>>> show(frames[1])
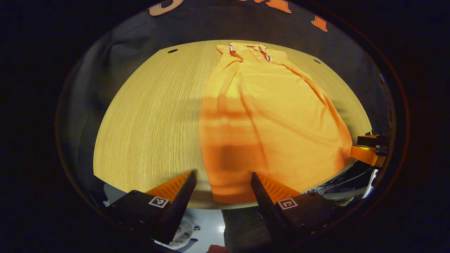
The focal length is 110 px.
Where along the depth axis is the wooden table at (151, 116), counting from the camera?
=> 20.0 cm
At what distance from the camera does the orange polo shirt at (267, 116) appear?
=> 19.2 cm
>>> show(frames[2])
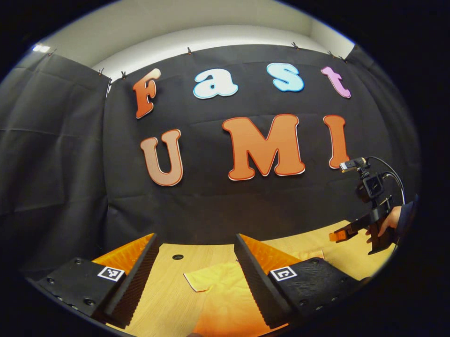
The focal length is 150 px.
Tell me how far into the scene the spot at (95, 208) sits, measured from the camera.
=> 62.3 cm
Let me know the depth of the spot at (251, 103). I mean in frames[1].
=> 20.6 cm
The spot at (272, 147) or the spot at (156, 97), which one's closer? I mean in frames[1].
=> The spot at (272, 147)
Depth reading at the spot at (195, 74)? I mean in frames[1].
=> 25.8 cm
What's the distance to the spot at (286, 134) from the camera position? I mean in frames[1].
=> 17.3 cm
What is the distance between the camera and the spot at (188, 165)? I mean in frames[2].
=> 74.2 cm
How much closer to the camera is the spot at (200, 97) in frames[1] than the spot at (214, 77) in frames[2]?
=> 51.6 cm
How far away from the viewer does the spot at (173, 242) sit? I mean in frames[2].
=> 75.3 cm
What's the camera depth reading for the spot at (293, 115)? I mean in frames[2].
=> 70.1 cm
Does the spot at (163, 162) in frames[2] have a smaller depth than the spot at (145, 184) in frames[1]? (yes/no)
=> No
